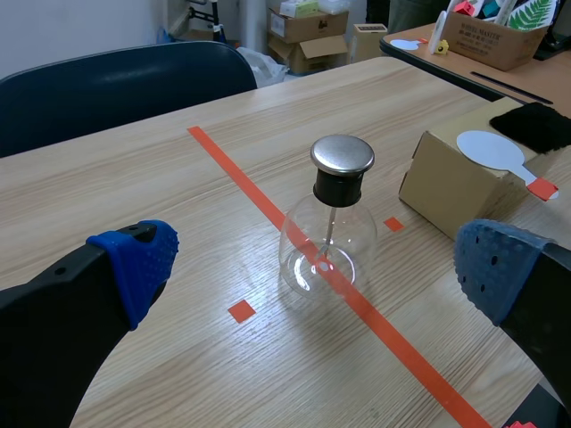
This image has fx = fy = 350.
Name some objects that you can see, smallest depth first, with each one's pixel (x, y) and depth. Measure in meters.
1. clear glass bottle: [329, 226], 0.297 m
2. cardboard box: [449, 189], 0.399 m
3. black cloth: [538, 127], 0.400 m
4. dark blue chair: [53, 103], 0.512 m
5. cardboard box: [504, 48], 0.772 m
6. yellow toy: [442, 48], 0.840 m
7. cardboard box: [365, 41], 1.930 m
8. cardboard box: [193, 35], 2.086 m
9. white plastic bag: [266, 71], 2.095 m
10. cardboard box: [318, 25], 2.129 m
11. cardboard box: [305, 57], 2.171 m

